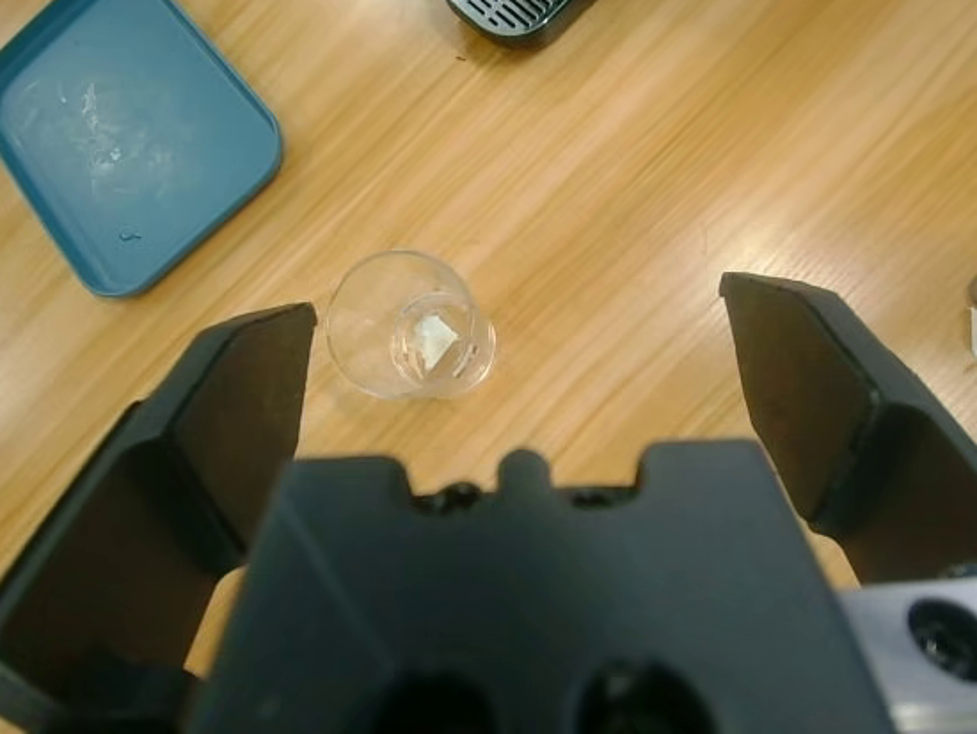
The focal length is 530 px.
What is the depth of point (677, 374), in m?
0.309
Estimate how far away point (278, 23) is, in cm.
37.2
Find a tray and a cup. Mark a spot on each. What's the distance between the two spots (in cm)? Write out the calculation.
Tray: pixel (118, 121), depth ≈ 37.4 cm
Cup: pixel (413, 324), depth ≈ 33.1 cm
Gap across the image ≈ 26.5 cm
Depth gap = 37.4 - 33.1 = 4.3 cm
Distance = sqrt(gap across the image^2 + depth gap^2) = sqrt(26.5^2 + 4.3^2) = 26.8 cm
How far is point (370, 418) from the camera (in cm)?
32.8
